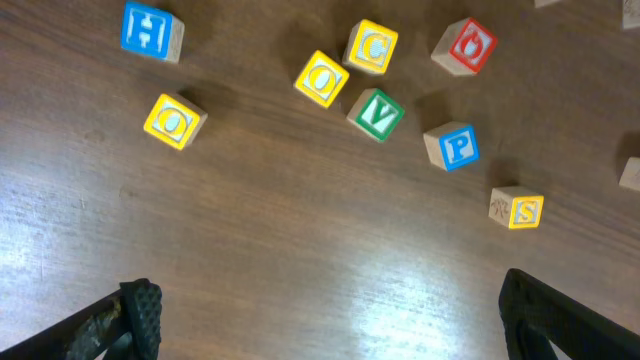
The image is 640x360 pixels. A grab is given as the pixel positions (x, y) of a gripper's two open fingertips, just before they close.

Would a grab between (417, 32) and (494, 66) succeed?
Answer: Yes

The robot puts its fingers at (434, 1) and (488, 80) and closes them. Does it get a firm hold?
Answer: Yes

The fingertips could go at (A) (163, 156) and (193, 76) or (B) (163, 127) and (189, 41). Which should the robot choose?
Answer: A

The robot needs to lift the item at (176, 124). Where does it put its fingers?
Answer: [[149, 100], [212, 137]]

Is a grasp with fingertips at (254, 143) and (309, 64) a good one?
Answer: No

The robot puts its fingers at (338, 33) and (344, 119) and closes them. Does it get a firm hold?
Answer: No

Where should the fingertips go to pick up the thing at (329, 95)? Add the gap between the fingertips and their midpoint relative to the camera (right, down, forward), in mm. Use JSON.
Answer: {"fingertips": [[290, 60], [345, 99]], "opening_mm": 53, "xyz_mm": [-2, -80, 261]}

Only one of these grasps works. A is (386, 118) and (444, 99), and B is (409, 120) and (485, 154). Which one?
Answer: B

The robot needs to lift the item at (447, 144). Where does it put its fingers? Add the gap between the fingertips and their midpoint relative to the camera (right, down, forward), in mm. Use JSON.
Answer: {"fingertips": [[414, 159], [476, 132]], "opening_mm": 61, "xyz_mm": [111, -31, 289]}

